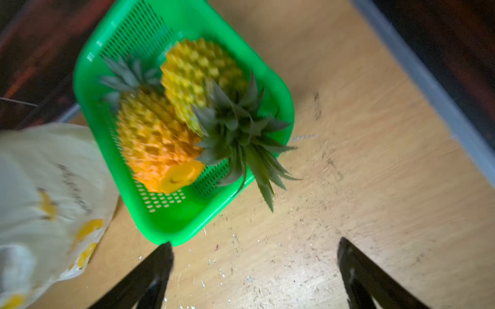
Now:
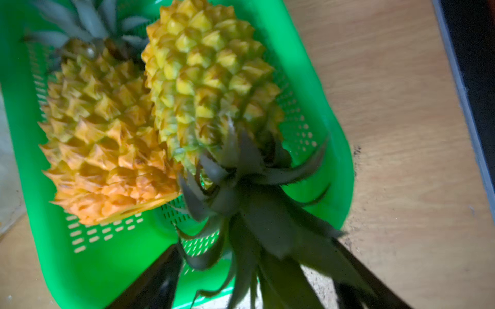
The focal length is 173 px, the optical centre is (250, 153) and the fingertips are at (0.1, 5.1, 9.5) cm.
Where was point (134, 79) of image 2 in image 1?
[159, 100]
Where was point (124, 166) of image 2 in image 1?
[166, 143]
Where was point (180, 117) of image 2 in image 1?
[188, 97]
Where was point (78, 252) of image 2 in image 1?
[152, 212]
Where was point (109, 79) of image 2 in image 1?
[147, 102]
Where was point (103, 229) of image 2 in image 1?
[162, 201]
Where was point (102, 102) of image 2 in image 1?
[147, 113]
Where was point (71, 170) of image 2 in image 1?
[140, 152]
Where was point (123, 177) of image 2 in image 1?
[167, 148]
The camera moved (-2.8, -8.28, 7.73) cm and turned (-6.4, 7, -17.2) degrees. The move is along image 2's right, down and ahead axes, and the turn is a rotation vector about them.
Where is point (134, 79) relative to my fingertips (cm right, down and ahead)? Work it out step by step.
Same point in image 1: (159, 100)
Lens distortion: small
Corrected for the turn = (159, 100) rotated by (6.4, -7, 17.2) degrees = (151, 42)
Parallax in y = 42 - 79 = -37 px
Pixels from centre = 42 - 153 = -111 px
Depth = (focal length * move down - pixels from centre * move ahead) / parallax = (173 * (-8.28) - (-111) * 7.73) / (-37) = (-1432.44 - (-858.03)) / (-37) = -574.41 / (-37) = 15.5 cm
Right of the camera ~ -10.5 cm
Down from the camera ~ -6.1 cm
From the fingertips = (right, down, depth) - fingertips = (-10.5, -6.1, 15.5) - (0.1, 5.1, 9.5) = (-10.6, -11.2, 6.0) cm
Between the fingers? no
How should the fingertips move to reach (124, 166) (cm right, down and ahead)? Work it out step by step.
Same point in image 1: (166, 143)
Lens distortion: small
Corrected for the turn = (166, 143) rotated by (6.4, -7, 17.2) degrees = (147, 92)
Parallax in y = 92 - 166 = -74 px
Pixels from centre = 92 - 153 = -61 px
Depth = (focal length * move down - pixels from centre * move ahead) / parallax = (173 * (-8.28) - (-61) * 7.73) / (-74) = (-1432.44 - (-471.53)) / (-74) = -960.91 / (-74) = 13.0 cm
Right of the camera = (x - centre x) * depth / focal length = (124 - 250) * 13.0 / 173 = -9.5 cm
Down from the camera = (y - centre y) * depth / focal length = (166 - 153) * 13.0 / 173 = 1.0 cm
From the fingertips = (right, down, depth) - fingertips = (-9.5, 1.0, 13.0) - (0.1, 5.1, 9.5) = (-9.6, -4.1, 3.5) cm
Between the fingers? no
